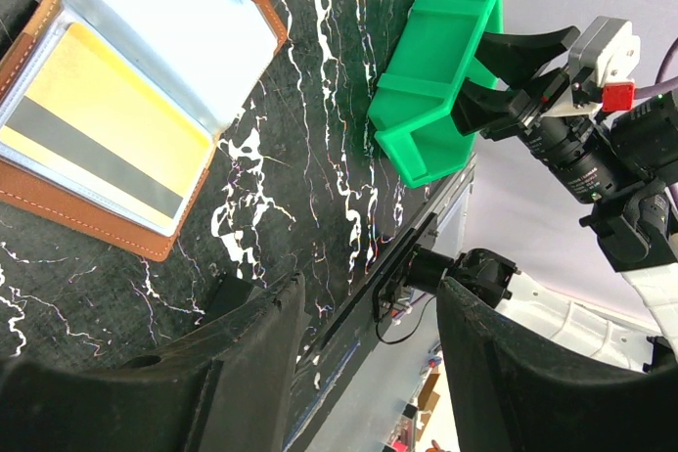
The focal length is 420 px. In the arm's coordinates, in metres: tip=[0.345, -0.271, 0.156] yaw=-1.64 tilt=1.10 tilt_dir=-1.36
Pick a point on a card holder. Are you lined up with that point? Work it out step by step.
Card holder: pixel (0, 181)
Where the gripper would land, going straight down: (132, 192)
Offset right in the image: about -0.042 m
Offset up in the image: about 0.025 m
Image right, in the arm's axes = (cos(yaw), sin(yaw)) = (cos(-1.64), sin(-1.64)) = (-0.069, -0.998)
Image up, in the arm's axes = (-sin(yaw), cos(yaw)) = (0.998, -0.069)
Move = offset right * image right + offset up * image up = -0.042 * (-0.069, -0.998) + 0.025 * (0.998, -0.069) = (0.028, 0.040) m
Target = tip + move = (0.345, -0.271) + (0.028, 0.040) = (0.373, -0.231) m
Distance to move = sqrt(0.028^2 + 0.040^2) = 0.049 m
Lined up (within 0.02 m)? 0.049 >= 0.02, so no
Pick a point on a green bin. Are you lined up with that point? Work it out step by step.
Green bin: pixel (418, 118)
Where the gripper would land, going straight down: (132, 192)
Offset right in the image: about 0.231 m
Offset up in the image: about -0.034 m (measured parallel to the ground, though from here the point appears above the landing spot)
Image right, in the arm's axes = (cos(yaw), sin(yaw)) = (cos(-1.64), sin(-1.64)) = (-0.069, -0.998)
Image up, in the arm's axes = (-sin(yaw), cos(yaw)) = (0.998, -0.069)
Move = offset right * image right + offset up * image up = 0.231 * (-0.069, -0.998) + (-0.034) * (0.998, -0.069) = (-0.050, -0.228) m
Target = tip + move = (0.345, -0.271) + (-0.050, -0.228) = (0.295, -0.499) m
Distance to move = sqrt((-0.050)^2 + (-0.228)^2) = 0.233 m
Lined up (within 0.02 m)? 0.233 >= 0.02, so no
